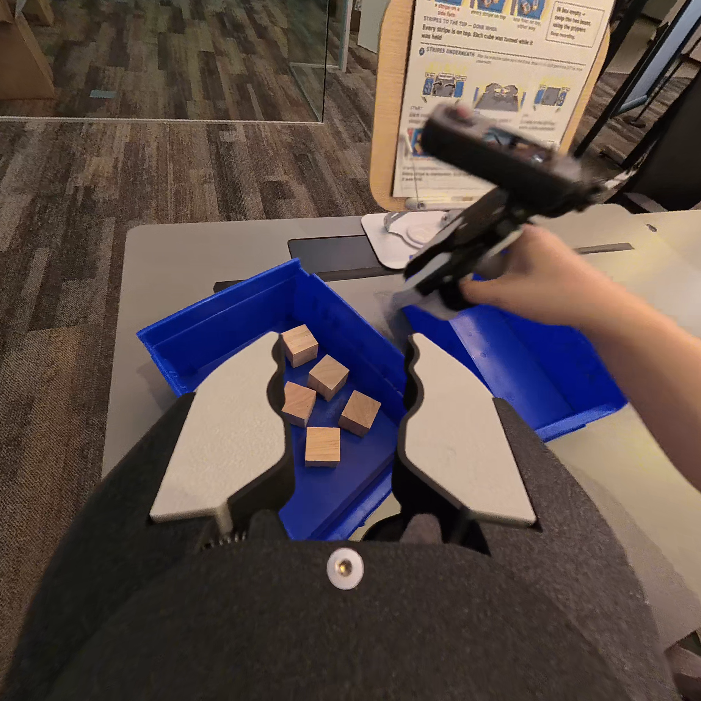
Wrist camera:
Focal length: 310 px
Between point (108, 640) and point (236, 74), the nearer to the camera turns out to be point (108, 640).
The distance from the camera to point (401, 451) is 7.4 centimetres.
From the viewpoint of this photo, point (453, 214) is 64.3 centimetres away.
